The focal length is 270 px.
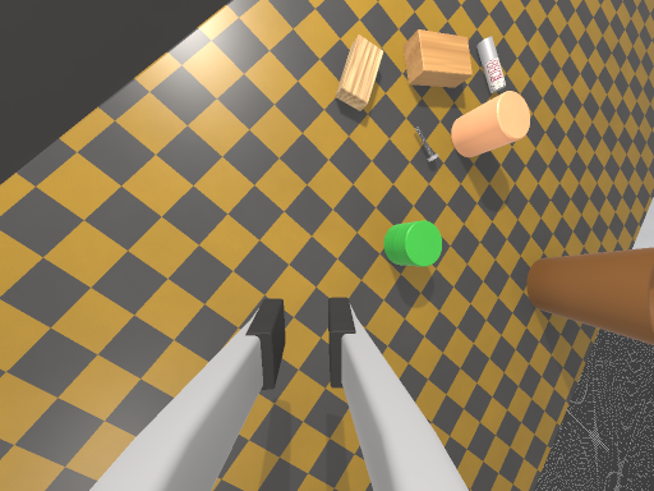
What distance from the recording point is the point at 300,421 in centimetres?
20.8

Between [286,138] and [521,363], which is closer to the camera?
[286,138]

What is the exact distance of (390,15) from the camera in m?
0.245

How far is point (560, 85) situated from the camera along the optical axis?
1.101 ft

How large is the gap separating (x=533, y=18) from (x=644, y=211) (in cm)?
32.8

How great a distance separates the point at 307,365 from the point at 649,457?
8.971ft

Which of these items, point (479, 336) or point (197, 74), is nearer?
point (197, 74)

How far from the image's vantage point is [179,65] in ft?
0.598

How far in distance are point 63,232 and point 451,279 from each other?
0.299 metres

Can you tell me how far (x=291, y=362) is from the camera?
206 millimetres

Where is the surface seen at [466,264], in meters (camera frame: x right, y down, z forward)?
(0.141, 0.019, 0.274)

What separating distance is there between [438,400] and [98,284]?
289mm

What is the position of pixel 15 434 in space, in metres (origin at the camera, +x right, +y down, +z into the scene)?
(-0.171, 0.104, 0.149)

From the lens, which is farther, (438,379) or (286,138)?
(438,379)

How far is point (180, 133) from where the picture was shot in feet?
0.596

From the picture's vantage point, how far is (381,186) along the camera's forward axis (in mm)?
238

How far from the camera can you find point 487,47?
273 millimetres
